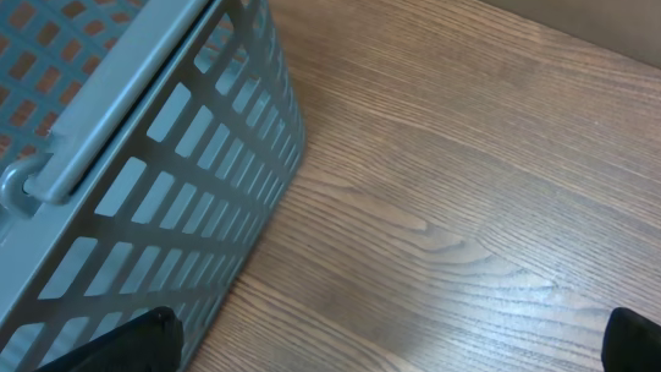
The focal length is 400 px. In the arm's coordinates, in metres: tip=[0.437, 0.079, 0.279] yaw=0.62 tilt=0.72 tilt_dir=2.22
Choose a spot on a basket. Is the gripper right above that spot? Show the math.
Basket: at (131, 130)
Spot straight below the gripper: (393, 307)
Error right in the image ≈ -0.088 m
Error up in the image ≈ 0.061 m
Image right, in the arm's axes = (cos(yaw), sin(yaw)) = (cos(0.62), sin(0.62)) = (0.814, 0.581)
Image up, in the arm's axes = (-sin(yaw), cos(yaw)) = (-0.581, 0.814)
Move = error right × image right + error up × image up = -0.088 × (0.814, 0.581) + 0.061 × (-0.581, 0.814) = (-0.107, -0.001) m
Goal = tip + move = (0.437, 0.079) + (-0.107, -0.001) = (0.330, 0.078) m
Length of the move = √((-0.107)² + (-0.001)²) = 0.107 m
Lined up (within 0.02 m)? 0.107 ≥ 0.02, so no
